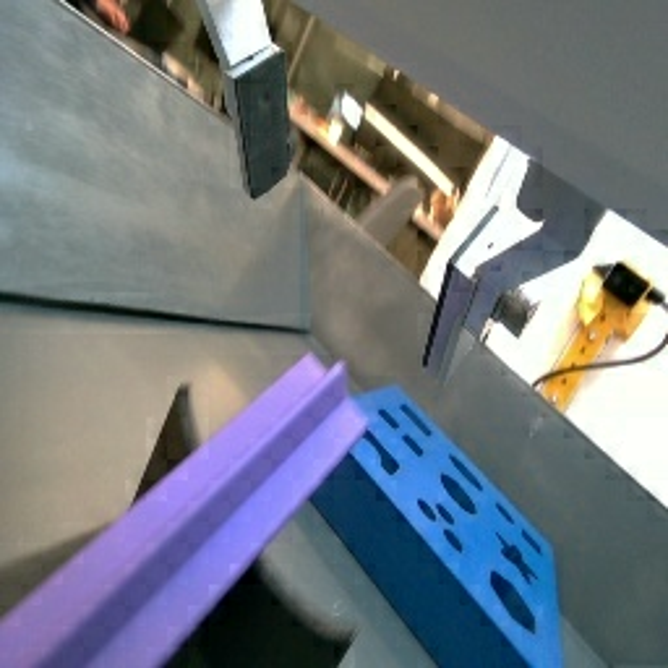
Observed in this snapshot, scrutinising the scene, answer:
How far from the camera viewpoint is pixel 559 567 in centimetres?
48.8

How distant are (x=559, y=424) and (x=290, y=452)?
461 mm

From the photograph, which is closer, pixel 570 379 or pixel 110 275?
pixel 110 275

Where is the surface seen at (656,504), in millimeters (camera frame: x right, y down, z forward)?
(381, 148, 466)

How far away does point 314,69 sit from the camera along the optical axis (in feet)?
9.907

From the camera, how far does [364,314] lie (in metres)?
0.630

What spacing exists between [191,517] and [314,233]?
0.563m

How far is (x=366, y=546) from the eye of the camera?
32.2 cm

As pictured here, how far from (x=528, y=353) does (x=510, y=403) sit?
0.102 m

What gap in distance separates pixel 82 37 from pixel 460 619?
48.3 centimetres

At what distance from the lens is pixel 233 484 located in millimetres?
158

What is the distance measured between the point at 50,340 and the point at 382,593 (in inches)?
11.20

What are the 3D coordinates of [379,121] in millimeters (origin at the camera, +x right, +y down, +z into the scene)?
(356, -1067, 2717)

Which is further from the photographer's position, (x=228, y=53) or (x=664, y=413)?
(x=664, y=413)

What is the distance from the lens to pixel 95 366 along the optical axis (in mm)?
300

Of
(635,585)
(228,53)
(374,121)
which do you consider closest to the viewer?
(228,53)

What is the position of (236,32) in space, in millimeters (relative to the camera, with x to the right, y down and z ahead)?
(-30, -76, 136)

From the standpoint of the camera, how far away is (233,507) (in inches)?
6.31

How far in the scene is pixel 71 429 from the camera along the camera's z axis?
9.77 inches

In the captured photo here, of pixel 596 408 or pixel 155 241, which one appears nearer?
pixel 155 241

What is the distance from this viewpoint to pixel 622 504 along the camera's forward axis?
477 mm

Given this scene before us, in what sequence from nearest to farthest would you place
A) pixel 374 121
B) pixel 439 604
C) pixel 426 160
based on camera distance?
pixel 439 604 → pixel 426 160 → pixel 374 121

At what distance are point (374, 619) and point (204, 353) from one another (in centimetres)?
24.1
